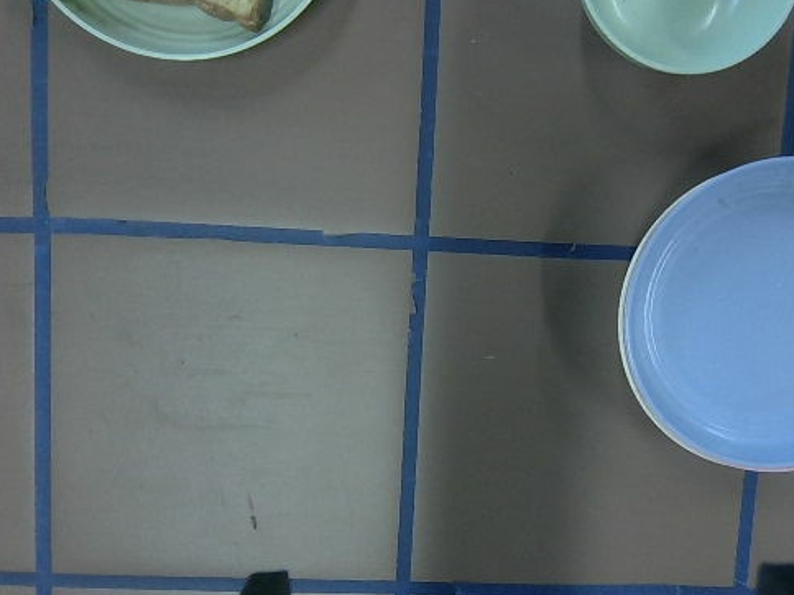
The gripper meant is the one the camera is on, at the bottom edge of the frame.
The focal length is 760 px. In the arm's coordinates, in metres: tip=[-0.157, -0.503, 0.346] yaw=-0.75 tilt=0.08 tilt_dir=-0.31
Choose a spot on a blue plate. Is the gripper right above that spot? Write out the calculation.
Blue plate: at (781, 296)
Spot straight below the gripper: (443, 356)
Gap right in the picture ≈ 0.229 m
Gap up in the picture ≈ 0.036 m
Picture right, in the arm's axes = (cos(yaw), sin(yaw)) = (cos(-0.75), sin(-0.75)) = (0.732, -0.682)
Picture up, in the arm's axes = (-sin(yaw), cos(yaw)) = (0.682, 0.732)
Move = gap right × picture right + gap up × picture up = 0.229 × (0.732, -0.682) + 0.036 × (0.682, 0.732) = (0.192, -0.130) m
Goal = tip + move = (-0.157, -0.503) + (0.192, -0.130) = (0.035, -0.633) m
Length of the move = √(0.192² + (-0.130)²) = 0.232 m
Lined up (within 0.02 m)? 0.232 ≥ 0.02, so no
